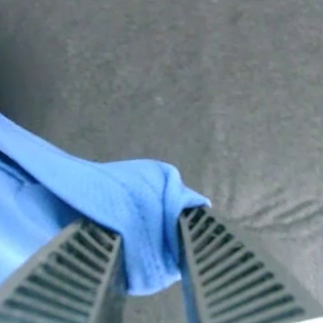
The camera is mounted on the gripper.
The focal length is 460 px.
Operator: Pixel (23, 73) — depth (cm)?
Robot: Its depth is about 26.4 centimeters.
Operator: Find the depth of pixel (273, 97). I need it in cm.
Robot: I'd say 26.1 centimeters.
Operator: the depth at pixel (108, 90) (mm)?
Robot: About 263 millimeters from the camera.
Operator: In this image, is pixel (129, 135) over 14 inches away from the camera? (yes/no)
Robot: no
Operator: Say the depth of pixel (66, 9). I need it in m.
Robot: Maybe 0.261 meters.
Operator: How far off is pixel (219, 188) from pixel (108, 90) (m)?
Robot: It's about 0.084 meters.
